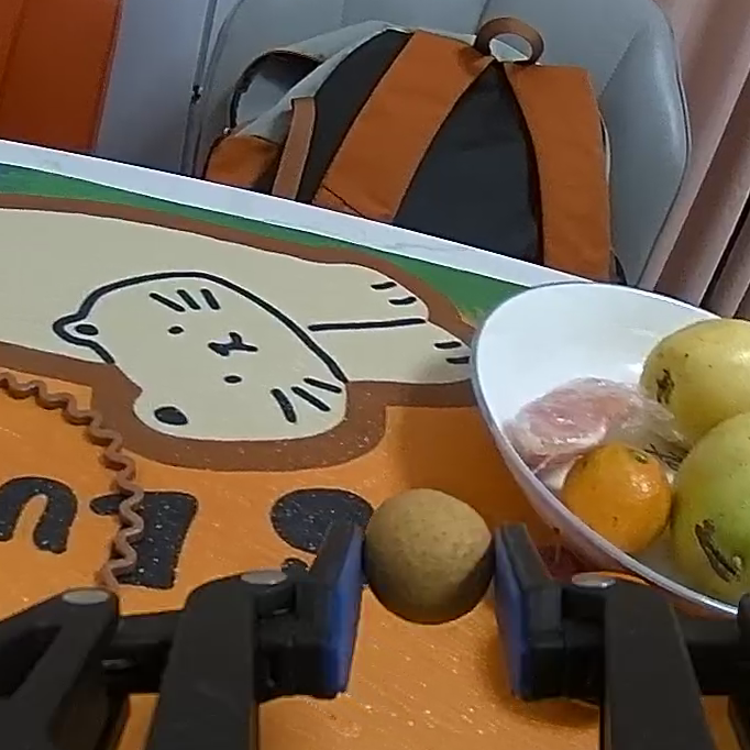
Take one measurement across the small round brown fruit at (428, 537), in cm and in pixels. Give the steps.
Physical span ≈ 2.4 cm
Endpoints: (428, 488), (428, 625)
Span in pixels = 625 - 488 = 137 px
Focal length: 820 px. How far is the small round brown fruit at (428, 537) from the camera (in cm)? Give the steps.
Depth = focal length * physical span / span in pixels = 820 * 2.4 / 137 = 14.4 cm
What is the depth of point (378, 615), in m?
0.241
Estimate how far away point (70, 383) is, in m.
0.284
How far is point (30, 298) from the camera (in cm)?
31.7
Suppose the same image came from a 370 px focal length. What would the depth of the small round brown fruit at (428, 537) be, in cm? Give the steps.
Depth = focal length * physical span / span in pixels = 370 * 2.4 / 137 = 6.5 cm
